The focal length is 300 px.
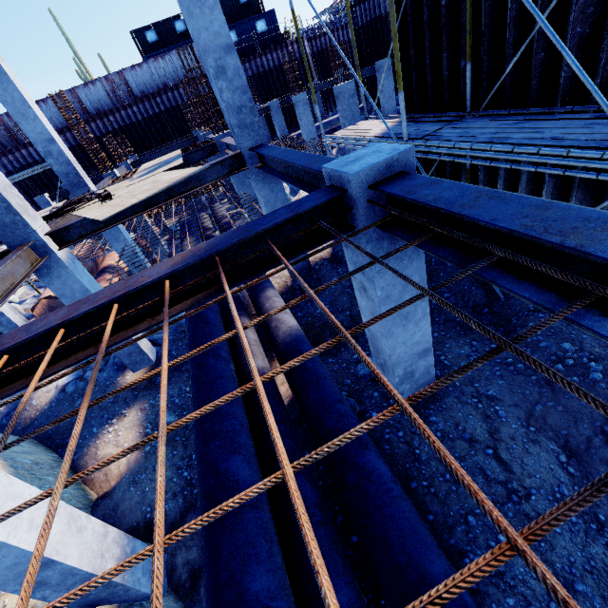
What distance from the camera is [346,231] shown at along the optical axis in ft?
9.30

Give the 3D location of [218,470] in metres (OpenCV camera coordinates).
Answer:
(-0.90, 1.75, 3.18)

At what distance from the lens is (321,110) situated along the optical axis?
82.4 ft

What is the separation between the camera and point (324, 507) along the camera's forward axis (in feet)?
11.2

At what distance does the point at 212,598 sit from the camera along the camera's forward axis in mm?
2408

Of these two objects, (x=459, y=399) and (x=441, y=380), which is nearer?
(x=441, y=380)

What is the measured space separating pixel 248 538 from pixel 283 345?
305 centimetres

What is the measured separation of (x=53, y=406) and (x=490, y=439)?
10.3 m

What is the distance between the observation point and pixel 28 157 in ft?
77.7

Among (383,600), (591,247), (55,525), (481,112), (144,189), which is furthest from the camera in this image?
(144,189)

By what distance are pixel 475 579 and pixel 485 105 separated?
7.52m

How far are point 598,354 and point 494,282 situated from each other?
365cm

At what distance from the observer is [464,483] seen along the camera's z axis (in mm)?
837

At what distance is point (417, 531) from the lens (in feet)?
9.45

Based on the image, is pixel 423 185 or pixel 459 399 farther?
pixel 459 399

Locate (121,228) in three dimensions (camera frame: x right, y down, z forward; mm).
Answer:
(-6612, -2731, 10992)

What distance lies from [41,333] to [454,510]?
4381 millimetres

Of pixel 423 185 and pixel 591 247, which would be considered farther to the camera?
pixel 423 185

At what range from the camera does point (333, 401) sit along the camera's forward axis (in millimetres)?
4219

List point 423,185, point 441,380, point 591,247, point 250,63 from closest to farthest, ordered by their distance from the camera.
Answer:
point 441,380 → point 591,247 → point 423,185 → point 250,63

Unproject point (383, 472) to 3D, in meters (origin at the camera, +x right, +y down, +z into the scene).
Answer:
(0.88, 1.87, 3.38)

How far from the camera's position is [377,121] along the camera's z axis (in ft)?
28.3

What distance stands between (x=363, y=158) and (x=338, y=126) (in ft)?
81.3
